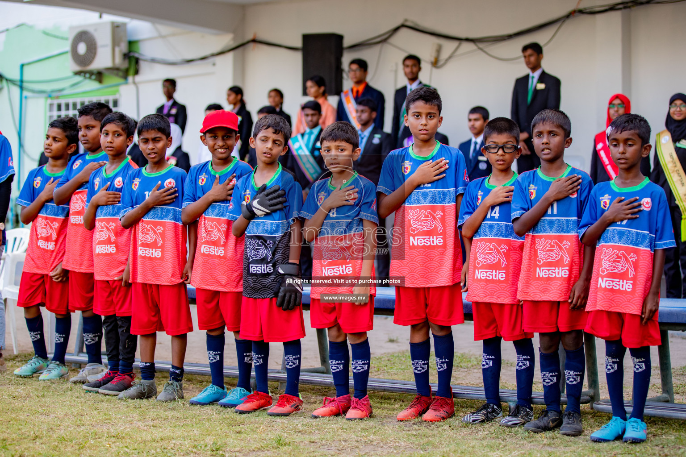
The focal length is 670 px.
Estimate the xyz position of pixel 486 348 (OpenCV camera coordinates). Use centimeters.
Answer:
(77, 64, 358)

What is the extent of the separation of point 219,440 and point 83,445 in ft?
2.01

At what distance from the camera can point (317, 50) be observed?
30.1ft

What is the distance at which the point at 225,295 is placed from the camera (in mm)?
3904

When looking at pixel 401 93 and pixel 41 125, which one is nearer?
pixel 401 93

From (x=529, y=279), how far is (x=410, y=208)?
29.0 inches

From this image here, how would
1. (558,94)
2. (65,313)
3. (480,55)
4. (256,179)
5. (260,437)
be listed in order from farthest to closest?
(480,55)
(558,94)
(65,313)
(256,179)
(260,437)

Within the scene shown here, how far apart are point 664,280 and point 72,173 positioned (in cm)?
553

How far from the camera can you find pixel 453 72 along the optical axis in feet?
28.6

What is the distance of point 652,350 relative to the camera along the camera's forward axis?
566cm

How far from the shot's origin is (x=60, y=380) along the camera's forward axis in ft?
15.1

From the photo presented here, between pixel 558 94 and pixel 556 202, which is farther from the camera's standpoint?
pixel 558 94

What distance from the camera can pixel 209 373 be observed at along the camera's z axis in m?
4.48

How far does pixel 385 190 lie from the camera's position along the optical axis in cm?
373

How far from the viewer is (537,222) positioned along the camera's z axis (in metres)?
3.39

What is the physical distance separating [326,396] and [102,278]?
162cm

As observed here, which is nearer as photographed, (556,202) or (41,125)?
(556,202)

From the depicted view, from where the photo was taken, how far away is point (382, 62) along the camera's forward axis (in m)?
9.24

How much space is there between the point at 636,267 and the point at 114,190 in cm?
318

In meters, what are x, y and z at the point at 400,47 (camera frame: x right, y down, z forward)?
(0.78, -2.46, 9.06)

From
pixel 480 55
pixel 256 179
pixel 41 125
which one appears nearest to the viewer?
pixel 256 179

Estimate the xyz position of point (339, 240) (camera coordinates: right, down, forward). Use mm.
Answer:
(-21, 65, 3648)

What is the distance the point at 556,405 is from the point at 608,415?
0.50 metres
